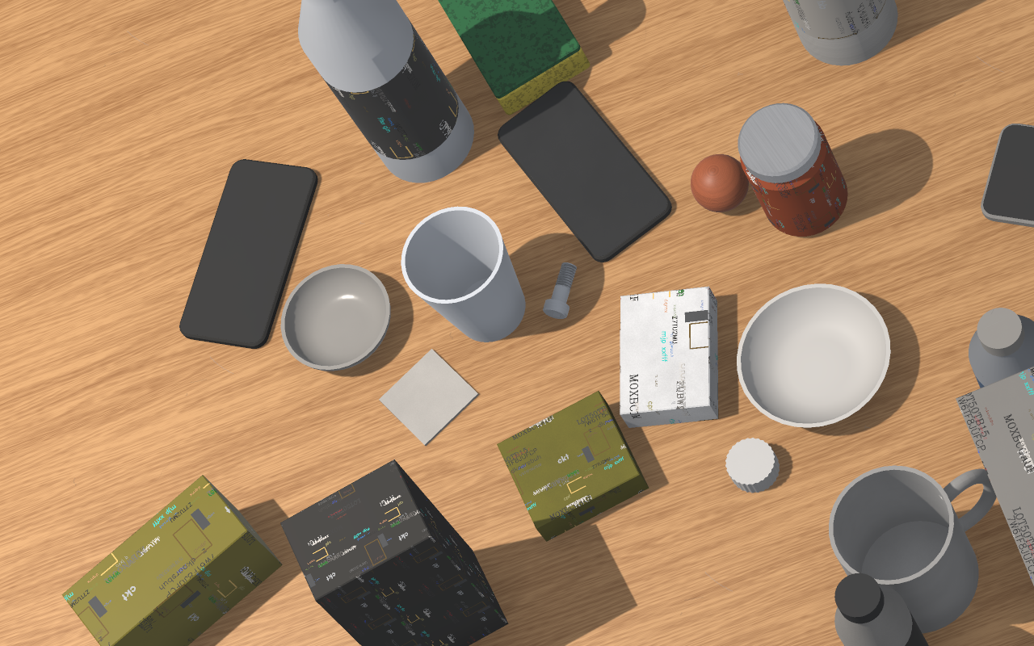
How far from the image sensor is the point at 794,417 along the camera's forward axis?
7.737 feet

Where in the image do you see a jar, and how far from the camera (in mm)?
[792,169], 2339 mm

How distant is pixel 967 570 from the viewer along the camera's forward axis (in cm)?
225.0

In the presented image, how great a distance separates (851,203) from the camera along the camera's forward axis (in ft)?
7.974

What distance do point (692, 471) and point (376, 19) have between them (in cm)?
39.4

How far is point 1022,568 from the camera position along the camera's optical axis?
2280mm

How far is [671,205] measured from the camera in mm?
2470

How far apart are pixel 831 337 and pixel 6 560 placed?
0.645 metres

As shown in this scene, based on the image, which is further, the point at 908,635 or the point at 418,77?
the point at 418,77

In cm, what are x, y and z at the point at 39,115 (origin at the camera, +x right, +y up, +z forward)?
(-38.3, 16.6, 267.0)

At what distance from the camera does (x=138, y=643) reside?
239.2 cm

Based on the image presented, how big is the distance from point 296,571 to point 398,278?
239mm

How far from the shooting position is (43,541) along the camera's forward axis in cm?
250.9

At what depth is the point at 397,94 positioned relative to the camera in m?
2.426

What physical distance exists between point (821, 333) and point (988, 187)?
160mm

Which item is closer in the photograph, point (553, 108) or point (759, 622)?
point (759, 622)

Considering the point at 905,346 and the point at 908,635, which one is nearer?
the point at 908,635

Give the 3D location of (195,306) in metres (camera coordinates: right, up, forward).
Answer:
(-0.246, 0.013, 2.546)
